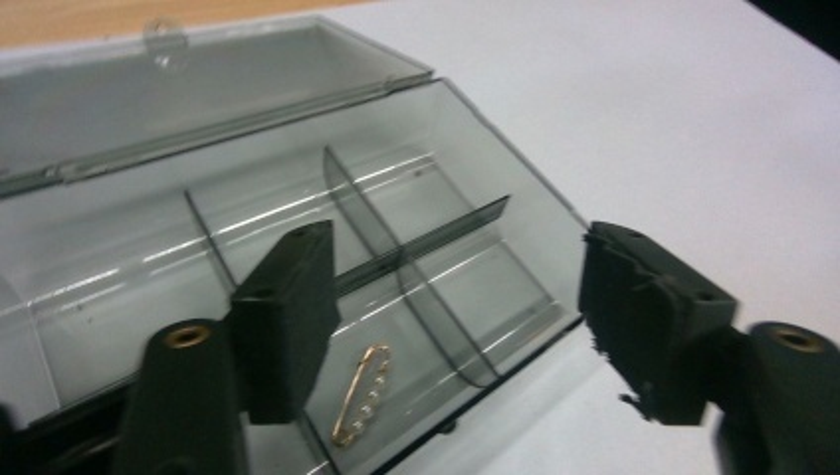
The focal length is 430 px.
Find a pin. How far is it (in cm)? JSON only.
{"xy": [361, 392], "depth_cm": 15.7}
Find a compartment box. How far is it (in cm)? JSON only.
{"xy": [476, 246], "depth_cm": 20.6}
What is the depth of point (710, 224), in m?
0.253
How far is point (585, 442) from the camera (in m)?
0.166
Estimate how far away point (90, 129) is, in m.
0.196
